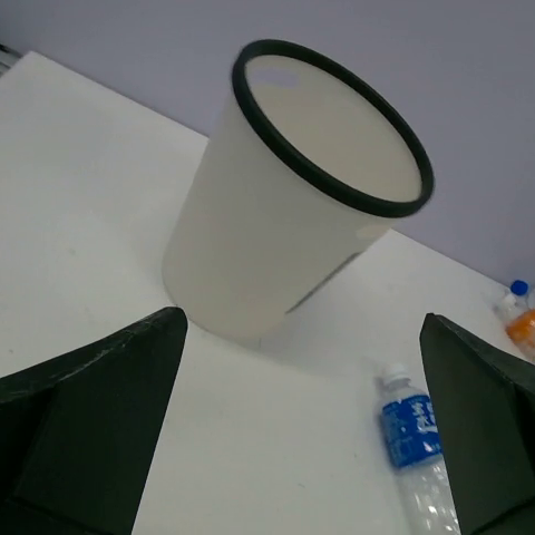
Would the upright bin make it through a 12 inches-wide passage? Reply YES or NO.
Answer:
YES
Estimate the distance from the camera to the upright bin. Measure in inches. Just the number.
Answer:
12
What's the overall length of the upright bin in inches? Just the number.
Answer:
11
